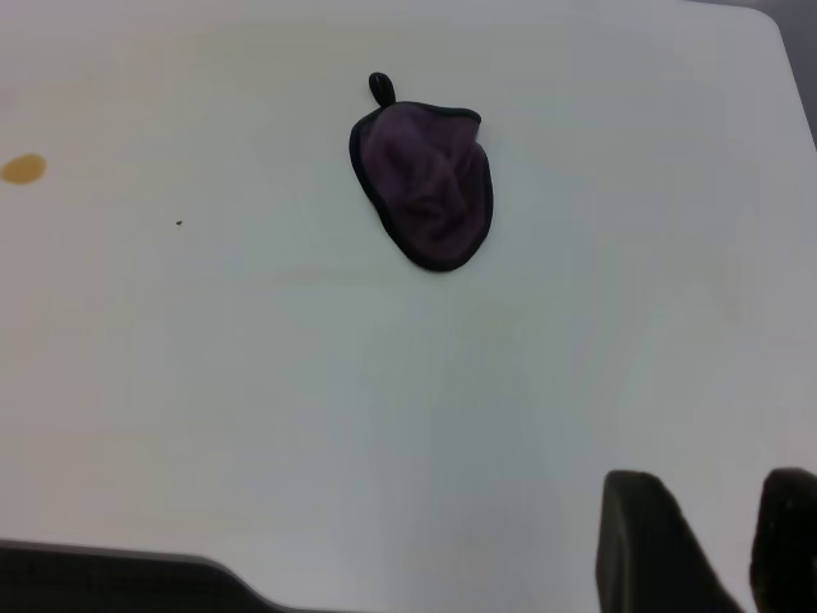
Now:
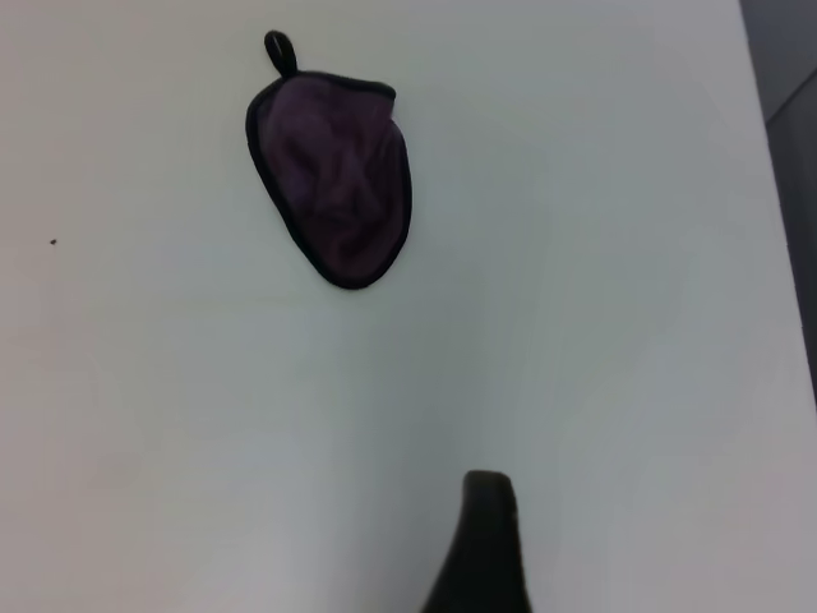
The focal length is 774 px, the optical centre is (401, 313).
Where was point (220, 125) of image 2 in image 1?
[326, 142]
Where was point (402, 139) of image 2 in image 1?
[486, 157]
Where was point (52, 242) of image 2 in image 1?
[178, 222]
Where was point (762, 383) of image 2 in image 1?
out of view
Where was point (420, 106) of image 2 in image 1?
[501, 136]
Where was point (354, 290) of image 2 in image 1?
[438, 272]
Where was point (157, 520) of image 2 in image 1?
[248, 451]
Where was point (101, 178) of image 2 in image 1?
[223, 175]
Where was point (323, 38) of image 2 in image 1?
[418, 84]
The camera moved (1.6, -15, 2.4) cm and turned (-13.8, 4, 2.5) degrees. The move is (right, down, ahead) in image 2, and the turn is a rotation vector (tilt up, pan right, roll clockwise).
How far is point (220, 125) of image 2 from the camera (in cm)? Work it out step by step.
Match in image 1: (326, 142)
Lens distortion: small
With the camera's turn undone = (326, 142) rotated by (13.8, -4, -2.5) degrees = (249, -67)
Parallax in y = -67 - 125 = -192 px
Pixels from centre = -67 - 313 = -380 px
Depth = (focal length · move down - pixels from centre · move ahead) / parallax = (774 · (-15) - (-380) · 2.4) / (-192) = (-11610 - (-912)) / (-192) = -10698 / (-192) = 55.7 cm
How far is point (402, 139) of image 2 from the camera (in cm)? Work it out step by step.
Match in image 1: (486, 157)
Lens distortion: small
With the camera's turn undone = (486, 157) rotated by (13.8, -4, -2.5) degrees = (424, -53)
Parallax in y = -53 - 139 = -192 px
Pixels from centre = -53 - 313 = -366 px
Depth = (focal length · move down - pixels from centre · move ahead) / parallax = (774 · (-15) - (-366) · 2.4) / (-192) = (-11610 - (-878.4)) / (-192) = -10731.6 / (-192) = 55.9 cm
